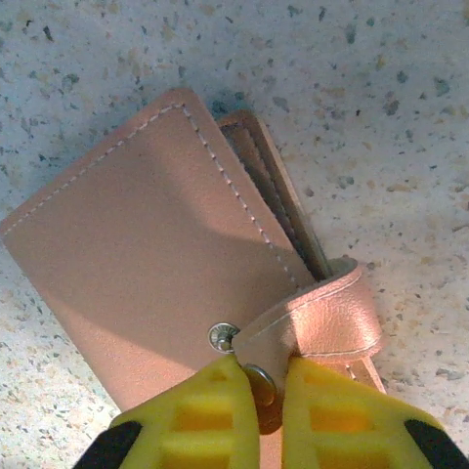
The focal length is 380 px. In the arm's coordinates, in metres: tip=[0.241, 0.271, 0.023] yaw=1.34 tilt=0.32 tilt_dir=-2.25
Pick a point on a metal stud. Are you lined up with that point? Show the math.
Metal stud: pixel (223, 337)
Where the gripper would land: (287, 344)
Gap right in the picture ≈ -0.012 m
Gap up in the picture ≈ 0.012 m
Picture right, in the arm's axes = (cos(yaw), sin(yaw)) = (cos(1.34), sin(1.34)) = (0.229, 0.973)
Picture up, in the arm's axes = (-sin(yaw), cos(yaw)) = (-0.973, 0.229)
Move = gap right × picture right + gap up × picture up = -0.012 × (0.229, 0.973) + 0.012 × (-0.973, 0.229) = (-0.014, -0.009) m
Target = tip + move = (0.241, 0.271) + (-0.014, -0.009) = (0.227, 0.262) m
Distance to move = √((-0.014)² + (-0.009)²) = 0.017 m
Lined up (within 0.02 m)? 0.017 < 0.02, so yes
